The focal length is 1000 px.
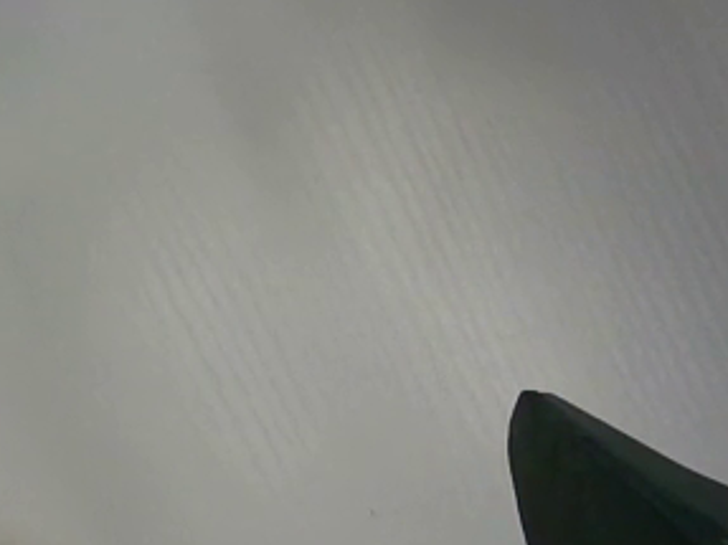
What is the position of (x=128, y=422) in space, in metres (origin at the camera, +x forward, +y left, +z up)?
(0.293, 0.071, -0.045)

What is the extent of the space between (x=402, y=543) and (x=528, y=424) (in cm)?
13.9

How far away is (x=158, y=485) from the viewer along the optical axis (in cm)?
29.9

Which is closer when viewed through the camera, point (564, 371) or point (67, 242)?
point (564, 371)

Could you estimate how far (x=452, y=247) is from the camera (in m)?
0.233

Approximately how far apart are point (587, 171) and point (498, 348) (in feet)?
0.160

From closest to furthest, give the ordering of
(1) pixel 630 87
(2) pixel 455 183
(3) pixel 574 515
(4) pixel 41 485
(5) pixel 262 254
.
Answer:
(3) pixel 574 515 < (1) pixel 630 87 < (2) pixel 455 183 < (5) pixel 262 254 < (4) pixel 41 485

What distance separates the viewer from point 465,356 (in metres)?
0.244

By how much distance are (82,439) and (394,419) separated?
0.348 feet

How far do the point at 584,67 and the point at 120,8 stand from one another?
0.360ft

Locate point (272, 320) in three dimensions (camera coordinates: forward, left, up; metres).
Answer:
(0.259, 0.024, -0.013)

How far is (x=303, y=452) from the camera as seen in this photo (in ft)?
0.897

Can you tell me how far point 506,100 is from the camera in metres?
0.214

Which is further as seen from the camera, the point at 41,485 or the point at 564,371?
the point at 41,485

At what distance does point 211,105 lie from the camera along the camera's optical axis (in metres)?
0.239

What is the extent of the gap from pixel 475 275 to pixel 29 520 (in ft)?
0.618

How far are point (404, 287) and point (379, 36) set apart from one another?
0.197 feet

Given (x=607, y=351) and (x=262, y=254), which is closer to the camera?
(x=607, y=351)

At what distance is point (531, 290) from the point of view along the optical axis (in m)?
0.231

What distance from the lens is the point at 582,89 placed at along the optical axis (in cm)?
20.9

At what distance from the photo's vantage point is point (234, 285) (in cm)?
25.8

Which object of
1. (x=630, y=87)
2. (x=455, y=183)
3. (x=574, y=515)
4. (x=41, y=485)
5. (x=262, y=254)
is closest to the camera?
(x=574, y=515)

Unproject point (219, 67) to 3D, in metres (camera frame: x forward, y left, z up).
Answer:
(0.234, 0.034, 0.049)
